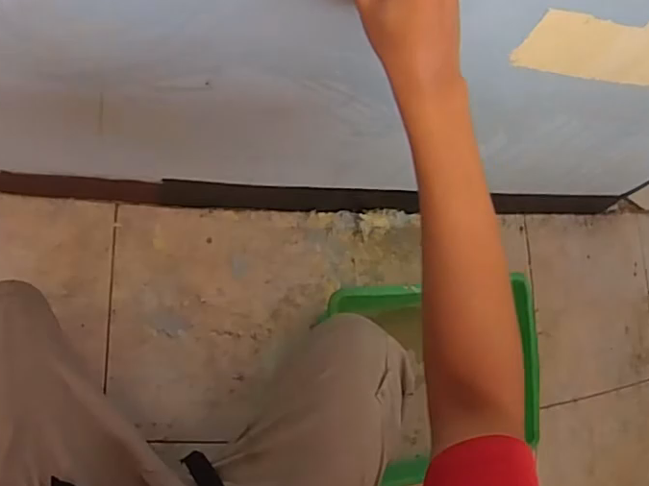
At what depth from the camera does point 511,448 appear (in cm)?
36.0

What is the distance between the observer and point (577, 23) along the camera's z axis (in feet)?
1.775

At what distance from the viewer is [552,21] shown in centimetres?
53.3

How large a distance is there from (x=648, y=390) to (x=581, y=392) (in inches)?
9.84

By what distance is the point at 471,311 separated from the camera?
40.2 centimetres

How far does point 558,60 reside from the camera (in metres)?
0.603

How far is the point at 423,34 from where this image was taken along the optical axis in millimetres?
355

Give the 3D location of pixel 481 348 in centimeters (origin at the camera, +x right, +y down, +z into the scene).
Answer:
(11.3, 7.5, 40.3)

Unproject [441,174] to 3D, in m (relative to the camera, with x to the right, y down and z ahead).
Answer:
(0.081, -0.043, 0.398)

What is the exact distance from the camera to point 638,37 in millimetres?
569

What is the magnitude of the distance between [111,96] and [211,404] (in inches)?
20.30

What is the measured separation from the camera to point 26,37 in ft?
1.529

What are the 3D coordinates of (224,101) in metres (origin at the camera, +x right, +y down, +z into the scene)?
(-0.106, -0.153, 0.622)

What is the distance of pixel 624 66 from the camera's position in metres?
0.636
